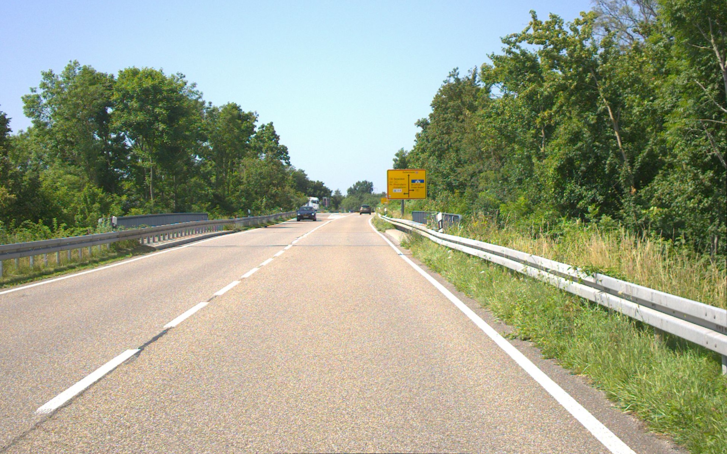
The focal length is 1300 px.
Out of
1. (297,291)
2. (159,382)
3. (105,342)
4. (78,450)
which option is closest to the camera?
(78,450)

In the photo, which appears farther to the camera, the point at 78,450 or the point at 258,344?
the point at 258,344

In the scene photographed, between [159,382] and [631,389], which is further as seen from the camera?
[159,382]

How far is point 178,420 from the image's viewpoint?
354 inches

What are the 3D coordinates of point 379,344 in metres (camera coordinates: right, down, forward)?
(0.20, 1.29, 13.80)

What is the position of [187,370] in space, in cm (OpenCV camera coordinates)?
(-154, 131, 1152)

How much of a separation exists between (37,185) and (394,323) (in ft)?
180

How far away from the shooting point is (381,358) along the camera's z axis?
12.5 metres

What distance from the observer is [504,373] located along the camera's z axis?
11.4 m

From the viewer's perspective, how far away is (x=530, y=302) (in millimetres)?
14836

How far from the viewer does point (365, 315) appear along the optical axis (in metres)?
17.1

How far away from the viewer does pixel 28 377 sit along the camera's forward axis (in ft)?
36.9

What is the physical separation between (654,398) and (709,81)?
1666 cm

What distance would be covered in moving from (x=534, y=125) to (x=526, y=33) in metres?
8.36

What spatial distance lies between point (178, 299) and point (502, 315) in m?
5.82

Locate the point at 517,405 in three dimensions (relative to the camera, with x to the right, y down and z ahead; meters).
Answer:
(1.17, 1.36, 9.71)

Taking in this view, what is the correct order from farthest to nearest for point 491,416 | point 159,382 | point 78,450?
point 159,382
point 491,416
point 78,450

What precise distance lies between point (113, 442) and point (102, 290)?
14.8 metres

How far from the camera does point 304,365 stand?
12018mm

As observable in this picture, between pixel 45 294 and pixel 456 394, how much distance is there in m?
12.9

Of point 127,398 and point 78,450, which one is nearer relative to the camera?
point 78,450

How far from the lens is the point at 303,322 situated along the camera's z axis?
53.3 feet

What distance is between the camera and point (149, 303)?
1950 cm
